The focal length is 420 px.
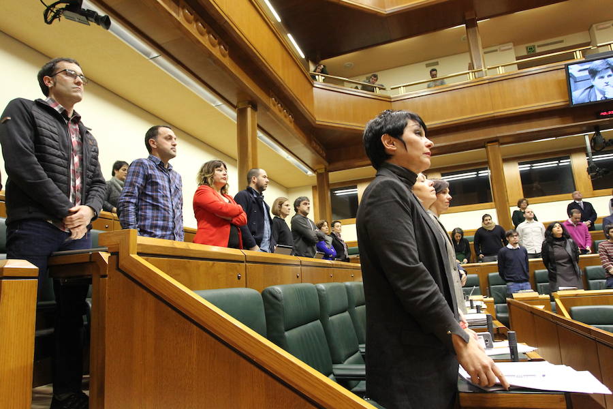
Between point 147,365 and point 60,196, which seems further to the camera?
point 60,196

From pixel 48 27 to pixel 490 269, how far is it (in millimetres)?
5228

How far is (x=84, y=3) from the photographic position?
2.86 meters

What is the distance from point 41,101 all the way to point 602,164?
9476 mm

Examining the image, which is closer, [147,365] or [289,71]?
[147,365]

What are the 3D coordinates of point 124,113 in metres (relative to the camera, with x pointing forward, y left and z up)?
(4.79, 2.08, 1.04)

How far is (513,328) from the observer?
3225mm

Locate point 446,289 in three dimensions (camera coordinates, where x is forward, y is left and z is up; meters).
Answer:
(0.90, -0.30, -0.18)

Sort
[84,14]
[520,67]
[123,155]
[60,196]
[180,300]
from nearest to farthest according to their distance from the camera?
[180,300], [60,196], [84,14], [123,155], [520,67]

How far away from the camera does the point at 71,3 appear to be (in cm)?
241

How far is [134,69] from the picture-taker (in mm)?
4176

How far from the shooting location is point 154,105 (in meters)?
5.01

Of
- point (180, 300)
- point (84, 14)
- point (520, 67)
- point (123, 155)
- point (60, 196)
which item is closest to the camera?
point (180, 300)

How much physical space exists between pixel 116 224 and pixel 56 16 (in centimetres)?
139

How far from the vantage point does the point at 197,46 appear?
10.9 feet

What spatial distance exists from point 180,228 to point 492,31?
8.33 m

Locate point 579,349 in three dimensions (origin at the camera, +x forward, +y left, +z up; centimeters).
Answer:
(182, -118, -63)

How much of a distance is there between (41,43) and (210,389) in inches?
158

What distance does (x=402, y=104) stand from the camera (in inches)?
258

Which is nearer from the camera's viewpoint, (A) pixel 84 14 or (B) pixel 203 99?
(A) pixel 84 14

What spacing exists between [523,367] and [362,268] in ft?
1.25

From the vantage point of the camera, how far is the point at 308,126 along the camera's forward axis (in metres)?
5.81

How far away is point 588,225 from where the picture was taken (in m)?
6.04
